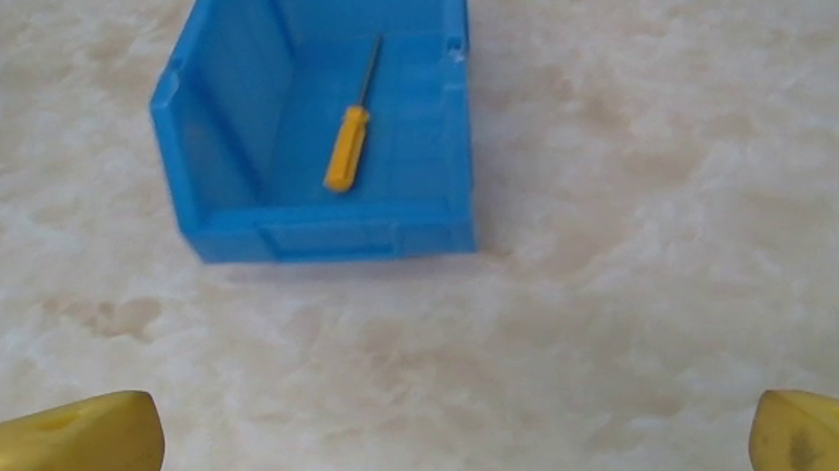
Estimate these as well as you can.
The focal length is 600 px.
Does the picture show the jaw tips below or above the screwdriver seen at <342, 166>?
below
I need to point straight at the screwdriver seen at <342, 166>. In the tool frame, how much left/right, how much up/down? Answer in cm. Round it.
left 7 cm, down 7 cm
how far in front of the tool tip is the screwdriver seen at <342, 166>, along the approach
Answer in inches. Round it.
approximately 11 in
